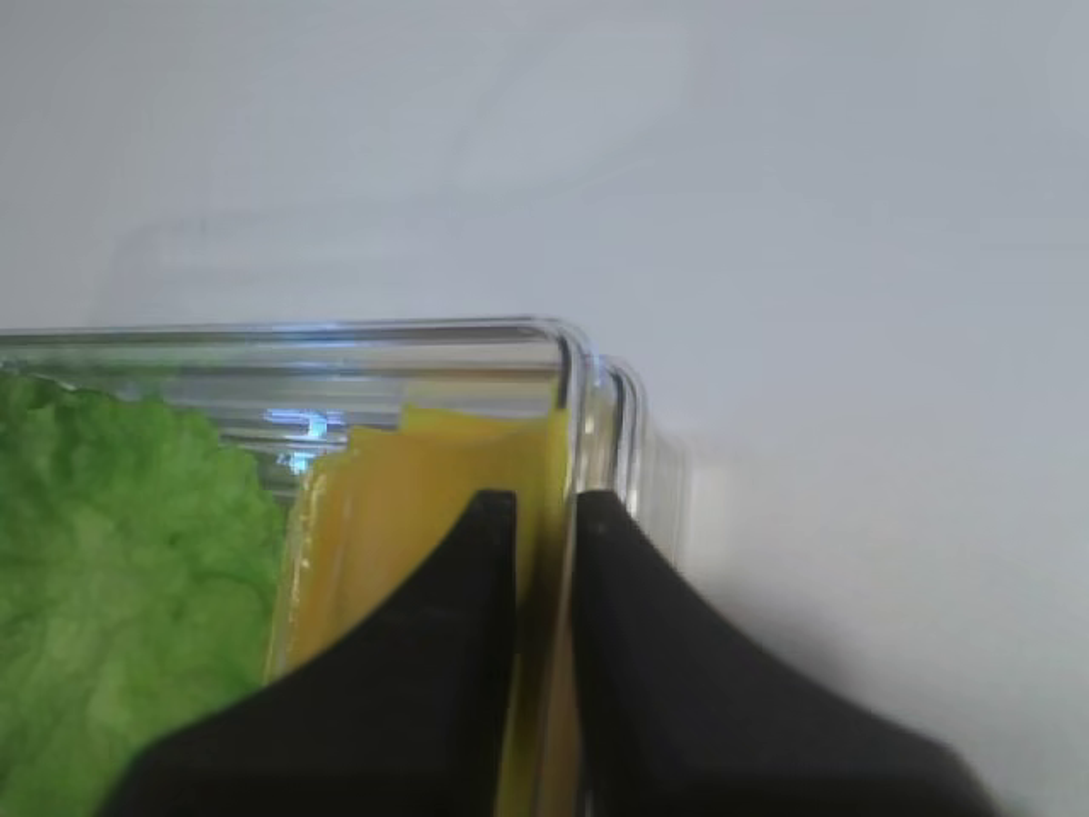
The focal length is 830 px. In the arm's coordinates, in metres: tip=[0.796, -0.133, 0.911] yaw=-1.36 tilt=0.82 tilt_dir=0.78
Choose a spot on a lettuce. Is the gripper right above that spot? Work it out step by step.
Lettuce: at (142, 531)
Going straight down, the gripper lands at: (707, 577)
Error right in the image ~ -0.135 m
Error up in the image ~ 0.014 m
Image right, in the arm's axes = (cos(yaw), sin(yaw)) = (cos(-1.36), sin(-1.36)) = (0.209, -0.978)
Image up, in the arm's axes = (-sin(yaw), cos(yaw)) = (0.978, 0.209)
Move = error right * image right + error up * image up = -0.135 * (0.209, -0.978) + 0.014 * (0.978, 0.209) = (-0.015, 0.135) m
Target = tip + move = (0.796, -0.133) + (-0.015, 0.135) = (0.781, 0.002) m
Distance to move = sqrt((-0.015)**2 + 0.135**2) = 0.136 m
Lined up (within 0.02 m)? 0.136 >= 0.02, so no
